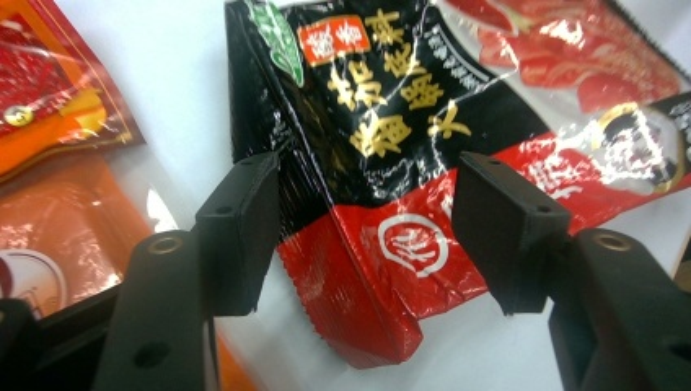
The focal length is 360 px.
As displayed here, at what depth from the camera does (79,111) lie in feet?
0.451

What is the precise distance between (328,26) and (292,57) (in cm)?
2.6

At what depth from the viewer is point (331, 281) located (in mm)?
116

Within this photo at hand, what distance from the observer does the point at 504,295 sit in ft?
0.276

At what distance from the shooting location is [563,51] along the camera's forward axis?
0.521ft

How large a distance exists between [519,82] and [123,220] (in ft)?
0.547

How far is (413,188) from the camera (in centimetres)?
13.9

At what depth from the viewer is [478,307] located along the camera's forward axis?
0.142 m

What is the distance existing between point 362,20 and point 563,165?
0.352 feet

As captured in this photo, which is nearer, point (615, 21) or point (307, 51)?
point (307, 51)

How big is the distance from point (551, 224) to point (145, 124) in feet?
0.510

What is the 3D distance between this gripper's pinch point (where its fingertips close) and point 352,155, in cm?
3.4

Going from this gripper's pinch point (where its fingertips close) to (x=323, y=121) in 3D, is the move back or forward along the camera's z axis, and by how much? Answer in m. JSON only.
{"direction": "forward", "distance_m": 0.033}

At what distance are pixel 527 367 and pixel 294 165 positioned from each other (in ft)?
0.386

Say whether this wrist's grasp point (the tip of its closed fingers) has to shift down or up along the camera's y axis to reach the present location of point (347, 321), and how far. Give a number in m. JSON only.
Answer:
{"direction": "down", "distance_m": 0.045}

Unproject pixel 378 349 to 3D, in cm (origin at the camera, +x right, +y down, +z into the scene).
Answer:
(1.0, 4.7, 10.8)

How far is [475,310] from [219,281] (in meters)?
0.105

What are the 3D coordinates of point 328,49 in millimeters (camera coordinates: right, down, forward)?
(-7, -64, 154)

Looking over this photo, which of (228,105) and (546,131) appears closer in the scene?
(546,131)

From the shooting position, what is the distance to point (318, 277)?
120 mm

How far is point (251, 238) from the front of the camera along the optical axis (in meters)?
0.084

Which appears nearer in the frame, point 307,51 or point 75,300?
point 75,300

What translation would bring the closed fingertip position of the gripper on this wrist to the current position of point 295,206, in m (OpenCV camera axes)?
(-0.022, 0.008, 0.015)

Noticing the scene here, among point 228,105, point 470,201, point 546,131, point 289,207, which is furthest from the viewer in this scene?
point 228,105

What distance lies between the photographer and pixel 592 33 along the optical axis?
0.164 meters

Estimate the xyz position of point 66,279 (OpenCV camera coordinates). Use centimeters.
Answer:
(-8.5, 2.5, 10.7)

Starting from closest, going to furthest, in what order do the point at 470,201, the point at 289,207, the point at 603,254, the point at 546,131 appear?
the point at 603,254 → the point at 470,201 → the point at 289,207 → the point at 546,131
